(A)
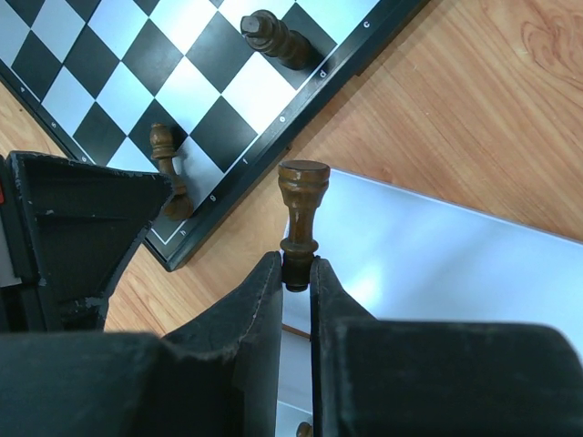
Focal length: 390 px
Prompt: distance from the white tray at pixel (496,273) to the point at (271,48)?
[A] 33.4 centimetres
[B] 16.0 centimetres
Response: [B]

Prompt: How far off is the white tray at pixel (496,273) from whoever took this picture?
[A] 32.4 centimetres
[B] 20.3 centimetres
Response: [B]

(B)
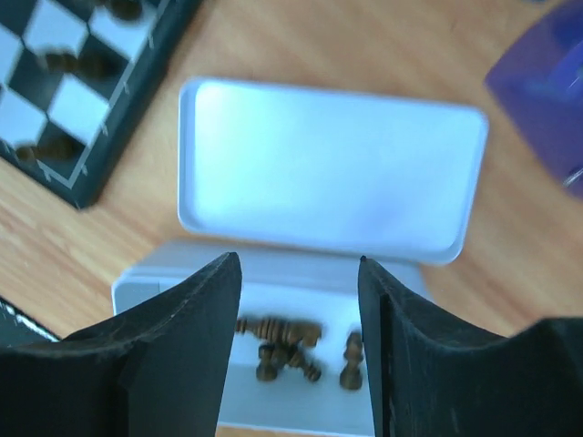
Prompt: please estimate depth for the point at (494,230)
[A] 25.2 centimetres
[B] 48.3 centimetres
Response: [A]

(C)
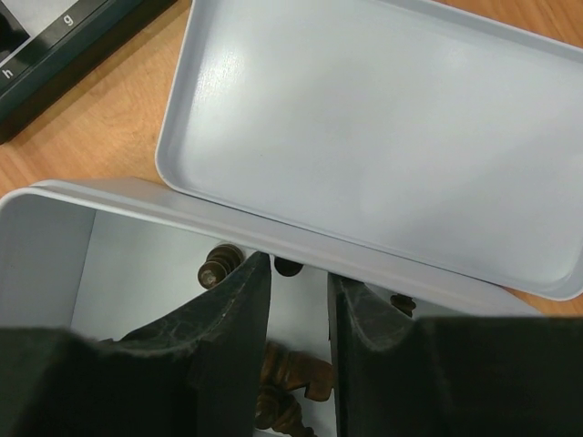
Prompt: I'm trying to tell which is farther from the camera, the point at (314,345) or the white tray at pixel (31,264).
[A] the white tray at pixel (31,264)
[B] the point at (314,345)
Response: [B]

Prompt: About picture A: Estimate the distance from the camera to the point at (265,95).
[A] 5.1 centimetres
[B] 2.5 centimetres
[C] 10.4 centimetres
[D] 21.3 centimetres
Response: [D]

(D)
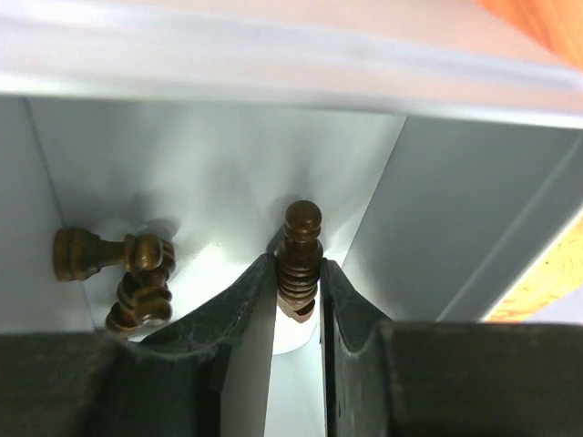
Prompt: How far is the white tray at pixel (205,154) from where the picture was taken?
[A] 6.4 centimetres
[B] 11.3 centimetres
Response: [B]

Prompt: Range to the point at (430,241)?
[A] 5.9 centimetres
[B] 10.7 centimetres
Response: [B]

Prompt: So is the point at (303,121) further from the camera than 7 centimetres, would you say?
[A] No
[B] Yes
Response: [B]

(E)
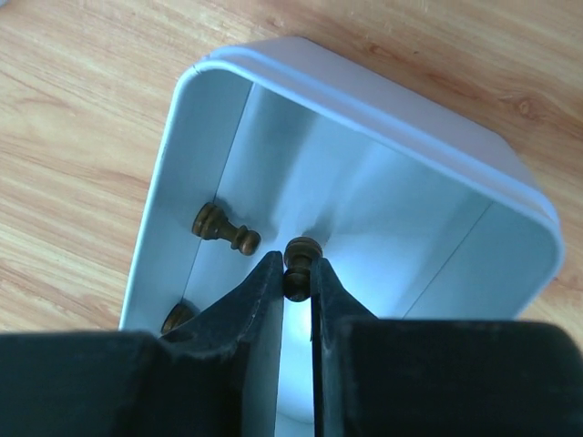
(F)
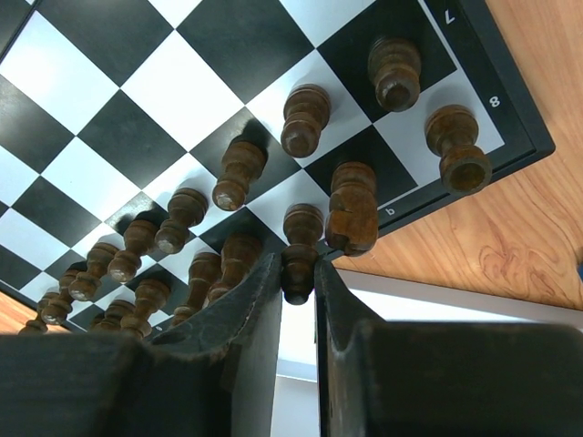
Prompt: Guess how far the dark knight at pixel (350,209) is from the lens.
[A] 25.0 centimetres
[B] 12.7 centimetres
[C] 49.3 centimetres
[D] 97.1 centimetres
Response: [B]

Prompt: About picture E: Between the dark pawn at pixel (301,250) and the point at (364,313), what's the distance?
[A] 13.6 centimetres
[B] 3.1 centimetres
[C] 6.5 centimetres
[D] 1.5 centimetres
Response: [C]

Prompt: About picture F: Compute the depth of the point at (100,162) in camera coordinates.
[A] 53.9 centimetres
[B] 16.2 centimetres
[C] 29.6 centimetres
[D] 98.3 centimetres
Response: [B]

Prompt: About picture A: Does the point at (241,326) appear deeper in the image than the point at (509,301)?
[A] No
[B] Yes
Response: [A]

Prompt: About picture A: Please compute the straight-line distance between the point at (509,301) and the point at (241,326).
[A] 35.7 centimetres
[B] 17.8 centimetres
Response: [B]

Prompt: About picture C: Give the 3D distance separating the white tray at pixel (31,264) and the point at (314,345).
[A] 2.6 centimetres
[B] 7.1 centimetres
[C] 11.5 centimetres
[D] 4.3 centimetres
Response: [C]

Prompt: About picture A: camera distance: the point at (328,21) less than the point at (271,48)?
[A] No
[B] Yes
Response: [A]

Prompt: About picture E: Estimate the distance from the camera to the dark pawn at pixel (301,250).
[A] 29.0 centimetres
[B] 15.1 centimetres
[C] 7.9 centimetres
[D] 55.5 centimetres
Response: [B]

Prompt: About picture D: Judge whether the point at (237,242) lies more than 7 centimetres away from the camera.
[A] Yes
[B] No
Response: [A]

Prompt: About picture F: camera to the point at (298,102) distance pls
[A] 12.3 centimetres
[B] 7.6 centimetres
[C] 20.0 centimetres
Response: [A]

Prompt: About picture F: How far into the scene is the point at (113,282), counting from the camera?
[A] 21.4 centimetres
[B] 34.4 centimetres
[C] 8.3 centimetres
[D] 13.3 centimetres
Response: [A]

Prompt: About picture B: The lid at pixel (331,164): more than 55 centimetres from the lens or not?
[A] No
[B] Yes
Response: [A]

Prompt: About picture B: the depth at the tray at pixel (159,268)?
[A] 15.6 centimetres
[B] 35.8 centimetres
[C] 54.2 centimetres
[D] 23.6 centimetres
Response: [D]

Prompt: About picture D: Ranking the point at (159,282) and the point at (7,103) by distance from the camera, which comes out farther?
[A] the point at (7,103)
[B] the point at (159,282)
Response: [B]

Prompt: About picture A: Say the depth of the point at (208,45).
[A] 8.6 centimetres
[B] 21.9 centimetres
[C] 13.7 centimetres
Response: [B]

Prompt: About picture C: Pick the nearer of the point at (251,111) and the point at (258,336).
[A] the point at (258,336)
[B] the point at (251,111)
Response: [A]

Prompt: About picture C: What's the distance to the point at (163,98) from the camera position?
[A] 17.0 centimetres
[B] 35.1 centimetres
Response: [A]

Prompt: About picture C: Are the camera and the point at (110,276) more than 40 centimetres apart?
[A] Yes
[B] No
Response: [B]

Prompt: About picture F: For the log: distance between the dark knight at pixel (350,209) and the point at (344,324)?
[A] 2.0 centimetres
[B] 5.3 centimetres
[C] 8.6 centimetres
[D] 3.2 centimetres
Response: [B]

